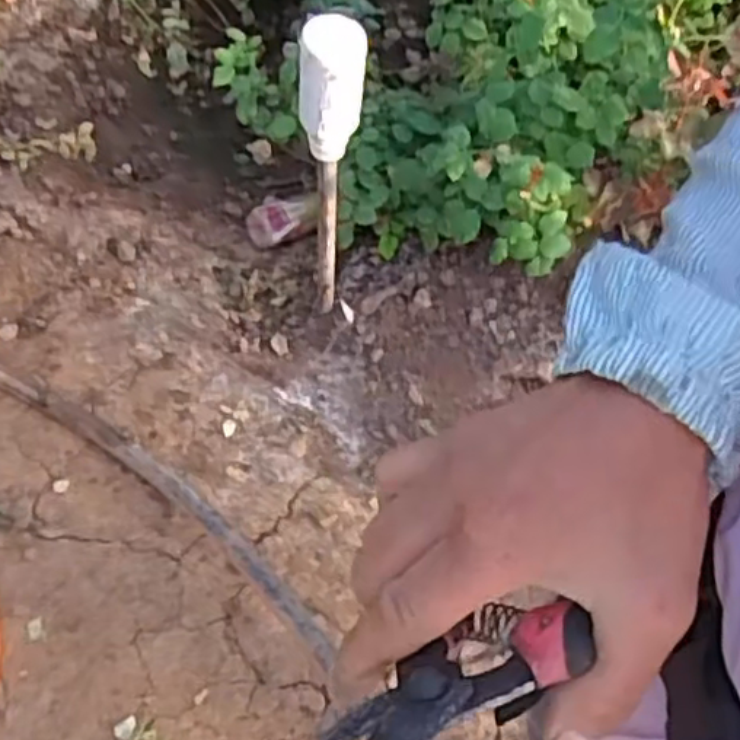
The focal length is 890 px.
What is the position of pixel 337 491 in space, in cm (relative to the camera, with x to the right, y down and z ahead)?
(-4.7, 17.8, 131.5)

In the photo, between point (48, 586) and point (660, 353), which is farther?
point (48, 586)

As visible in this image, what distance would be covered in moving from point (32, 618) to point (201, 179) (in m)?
0.889

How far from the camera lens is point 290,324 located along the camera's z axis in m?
1.472

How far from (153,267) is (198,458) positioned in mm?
380

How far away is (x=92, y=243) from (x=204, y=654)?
2.377 feet

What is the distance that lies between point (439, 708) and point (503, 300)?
3.578ft

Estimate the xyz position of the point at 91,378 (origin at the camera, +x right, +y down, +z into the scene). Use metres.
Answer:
(-0.431, 0.012, 1.400)

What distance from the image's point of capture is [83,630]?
119.3 centimetres

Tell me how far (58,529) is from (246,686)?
34.7cm

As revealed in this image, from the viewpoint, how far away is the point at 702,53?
4.756 ft

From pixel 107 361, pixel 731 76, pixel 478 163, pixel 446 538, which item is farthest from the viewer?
pixel 107 361

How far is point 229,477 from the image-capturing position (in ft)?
4.313

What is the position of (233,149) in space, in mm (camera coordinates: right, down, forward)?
(-281, -458, 1847)

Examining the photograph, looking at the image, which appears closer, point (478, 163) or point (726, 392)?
point (726, 392)

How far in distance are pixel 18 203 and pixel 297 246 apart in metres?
0.491

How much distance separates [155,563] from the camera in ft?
4.102

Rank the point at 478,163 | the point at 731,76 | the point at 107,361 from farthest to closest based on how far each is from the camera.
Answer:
the point at 107,361 → the point at 478,163 → the point at 731,76

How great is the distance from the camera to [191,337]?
4.770 ft

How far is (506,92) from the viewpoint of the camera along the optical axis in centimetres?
124.2

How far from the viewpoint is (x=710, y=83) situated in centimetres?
98.2

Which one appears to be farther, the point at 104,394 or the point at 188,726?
the point at 104,394

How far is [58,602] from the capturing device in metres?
1.214
